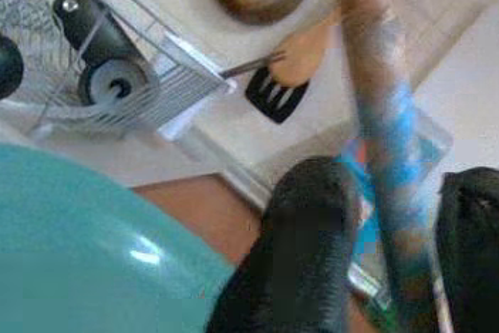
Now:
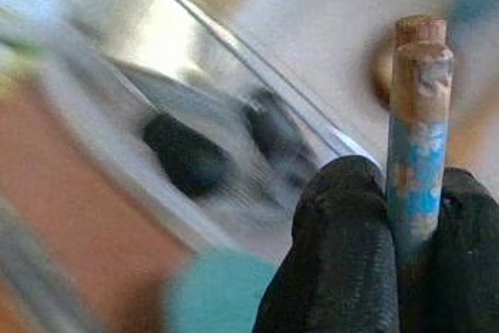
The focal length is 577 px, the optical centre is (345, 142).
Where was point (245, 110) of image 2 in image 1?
[55, 9]
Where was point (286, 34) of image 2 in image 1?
out of view
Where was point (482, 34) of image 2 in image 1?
out of view
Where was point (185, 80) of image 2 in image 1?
out of view
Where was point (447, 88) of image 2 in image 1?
moved
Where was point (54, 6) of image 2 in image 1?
out of view
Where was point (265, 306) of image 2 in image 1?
on the gripper
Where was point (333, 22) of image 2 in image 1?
out of view
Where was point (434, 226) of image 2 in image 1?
on the gripper
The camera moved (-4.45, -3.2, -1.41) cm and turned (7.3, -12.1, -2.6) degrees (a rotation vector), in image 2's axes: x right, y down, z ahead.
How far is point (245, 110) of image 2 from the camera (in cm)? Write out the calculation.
In image 1: (55, 9)
Lens distortion: small
Corrected for the turn = (55, 9) rotated by (-7.3, 12.1, 2.6) degrees = (203, 83)
Parallax in x = 203 − 245 = -42 px
Pixels from centre = 203 − 345 = -142 px
Depth = (focal length × move right − pixels from centre × move ahead) ÷ parallax = (577 × (-4.45) − (-142) × (-1.41)) ÷ (-42) = (-2567.65 − 200.22) ÷ (-42) = -2767.87 ÷ (-42) = 65.9 cm
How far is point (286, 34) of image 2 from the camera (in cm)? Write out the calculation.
In image 1: out of view, so can't triangulate
Depth ≈ 87.6 cm
